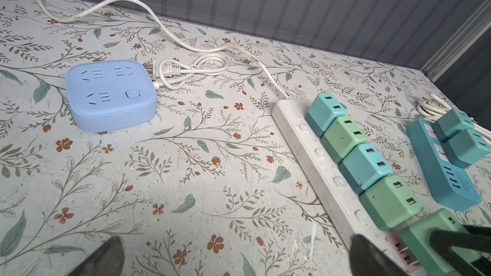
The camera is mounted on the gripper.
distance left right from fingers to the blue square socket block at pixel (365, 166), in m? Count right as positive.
+0.153
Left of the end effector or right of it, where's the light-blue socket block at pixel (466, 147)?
right
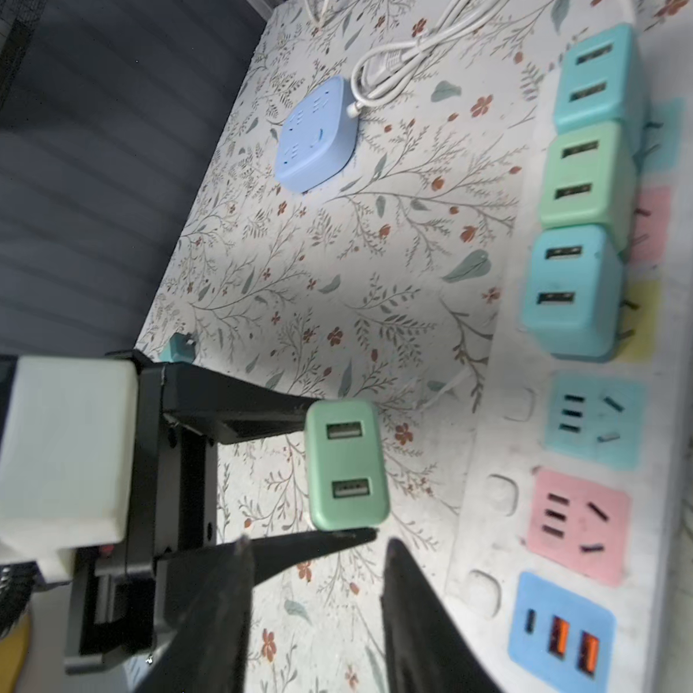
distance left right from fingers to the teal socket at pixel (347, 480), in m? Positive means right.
+0.011
